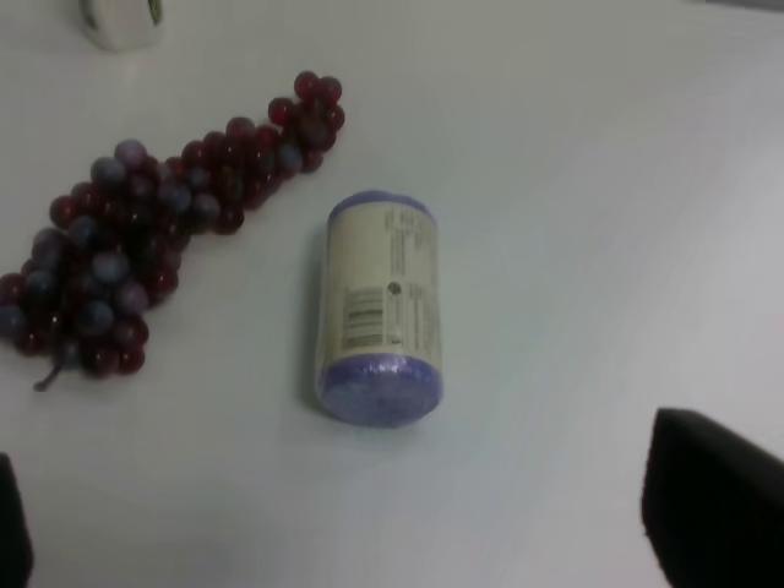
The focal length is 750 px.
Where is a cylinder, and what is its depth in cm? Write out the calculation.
Position in the image: (377, 308)
Opposite edges: (379, 191), (379, 426)
Span in pixels = 426 - 191 = 235 px
Real span ≈ 12.4 cm
Distance = focal length · real span / span in pixels = 750 · 12.4 / 235 = 39.6 cm
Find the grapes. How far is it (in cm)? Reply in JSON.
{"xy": [147, 244], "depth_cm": 39.8}
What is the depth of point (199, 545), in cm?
35.1
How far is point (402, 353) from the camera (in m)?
0.348
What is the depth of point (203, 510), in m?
0.361
